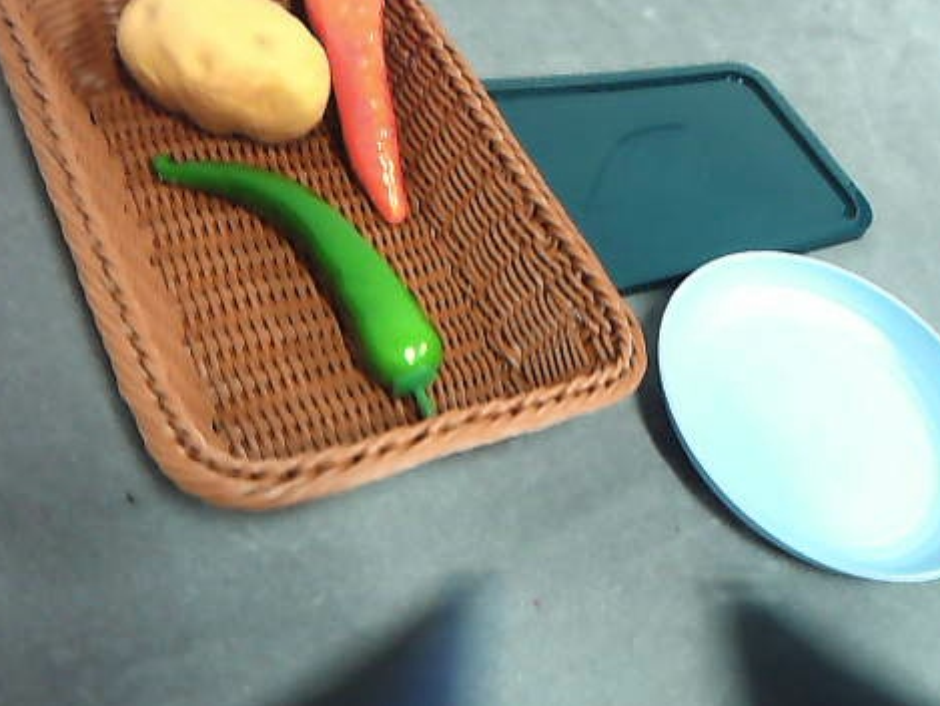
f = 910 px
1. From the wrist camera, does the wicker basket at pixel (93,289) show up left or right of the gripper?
Left
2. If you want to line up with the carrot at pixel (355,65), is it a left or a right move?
Left
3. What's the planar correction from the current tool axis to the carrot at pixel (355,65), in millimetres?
Left 117 millimetres / up 75 millimetres
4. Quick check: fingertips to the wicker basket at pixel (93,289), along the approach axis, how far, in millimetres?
200 millimetres
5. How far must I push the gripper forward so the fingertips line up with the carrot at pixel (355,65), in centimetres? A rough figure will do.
35 centimetres
